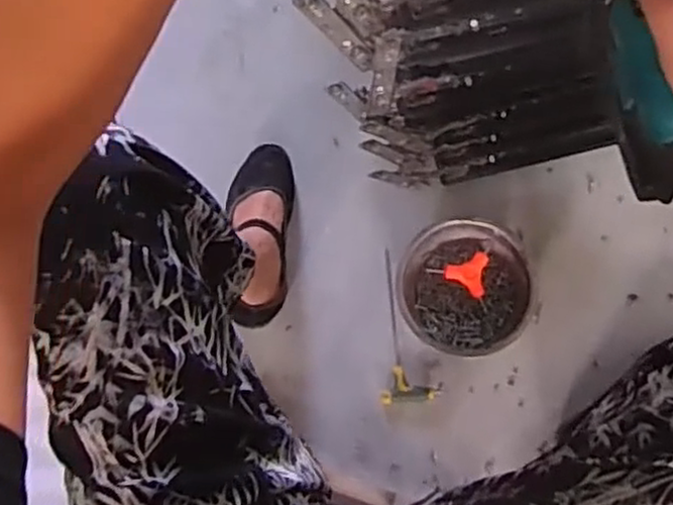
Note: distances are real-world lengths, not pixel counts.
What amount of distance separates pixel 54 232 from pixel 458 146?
0.513 meters

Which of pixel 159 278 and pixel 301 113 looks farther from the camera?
pixel 301 113

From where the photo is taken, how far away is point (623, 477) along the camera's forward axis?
19.49 inches

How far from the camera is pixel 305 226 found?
103.0 centimetres

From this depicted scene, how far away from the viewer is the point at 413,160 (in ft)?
2.882

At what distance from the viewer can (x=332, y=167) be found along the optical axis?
1.035 meters

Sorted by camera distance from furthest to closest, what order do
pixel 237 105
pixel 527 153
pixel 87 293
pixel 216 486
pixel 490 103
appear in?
pixel 237 105
pixel 527 153
pixel 490 103
pixel 216 486
pixel 87 293

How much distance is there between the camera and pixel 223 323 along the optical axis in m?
0.607

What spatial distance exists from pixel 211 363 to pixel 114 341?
0.276 ft

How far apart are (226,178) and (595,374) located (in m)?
0.573

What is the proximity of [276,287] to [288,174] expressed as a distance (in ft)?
0.576

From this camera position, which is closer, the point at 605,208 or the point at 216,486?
the point at 216,486

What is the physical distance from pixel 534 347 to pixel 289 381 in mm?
337

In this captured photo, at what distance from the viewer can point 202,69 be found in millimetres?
1098

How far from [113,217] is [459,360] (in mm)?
587

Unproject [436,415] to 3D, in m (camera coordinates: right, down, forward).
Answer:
(0.133, 0.217, 0.957)

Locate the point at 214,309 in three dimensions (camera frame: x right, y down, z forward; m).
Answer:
(-0.099, 0.047, 0.592)

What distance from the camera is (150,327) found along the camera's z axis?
1.735 ft

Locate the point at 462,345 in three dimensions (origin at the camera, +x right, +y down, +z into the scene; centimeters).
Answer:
(16.7, 12.4, 95.5)

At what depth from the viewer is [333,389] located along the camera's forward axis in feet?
3.221

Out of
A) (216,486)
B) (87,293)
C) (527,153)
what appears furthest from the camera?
(527,153)

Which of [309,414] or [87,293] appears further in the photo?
[309,414]

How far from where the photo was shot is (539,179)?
3.337 ft
